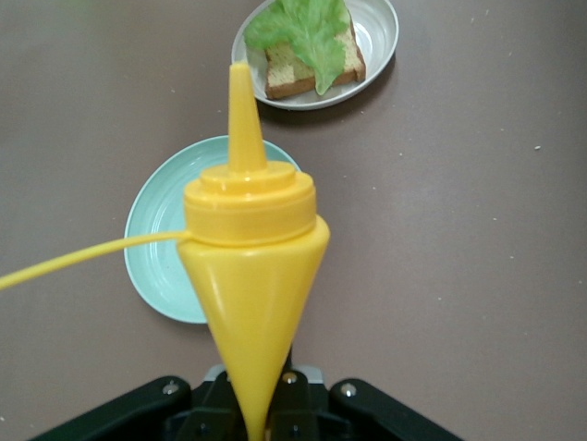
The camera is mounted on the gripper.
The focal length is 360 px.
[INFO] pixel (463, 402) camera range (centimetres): 27.0
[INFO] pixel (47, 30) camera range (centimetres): 60.9
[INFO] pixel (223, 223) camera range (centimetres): 9.9
